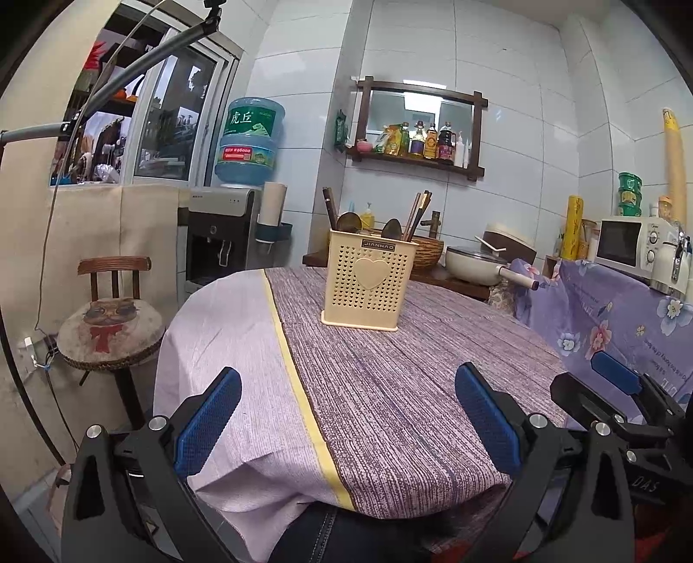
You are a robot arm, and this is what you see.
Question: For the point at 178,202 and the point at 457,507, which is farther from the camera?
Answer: the point at 178,202

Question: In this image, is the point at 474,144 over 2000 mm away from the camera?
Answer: nope

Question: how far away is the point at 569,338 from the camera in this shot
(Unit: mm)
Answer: 851 mm

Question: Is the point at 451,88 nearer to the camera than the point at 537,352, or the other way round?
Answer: the point at 537,352

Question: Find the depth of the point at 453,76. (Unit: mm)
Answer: 1122 mm

